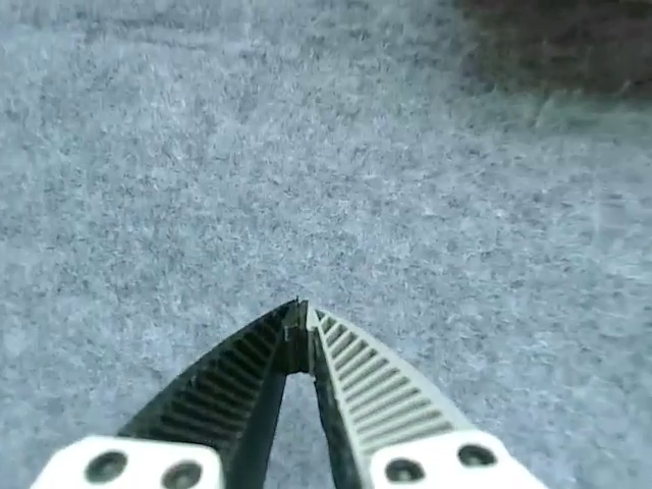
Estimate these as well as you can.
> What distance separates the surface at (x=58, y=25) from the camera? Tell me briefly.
0.155 m, roughly.
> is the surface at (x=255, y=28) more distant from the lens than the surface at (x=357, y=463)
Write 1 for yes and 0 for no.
1
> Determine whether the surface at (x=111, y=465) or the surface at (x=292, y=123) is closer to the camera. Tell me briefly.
The surface at (x=111, y=465) is in front.
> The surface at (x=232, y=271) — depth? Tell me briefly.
I'd say 0.145 m.
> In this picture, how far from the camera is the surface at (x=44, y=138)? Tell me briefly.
0.154 m, roughly.
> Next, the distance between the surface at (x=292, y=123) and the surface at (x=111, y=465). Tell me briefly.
I'd say 0.107 m.
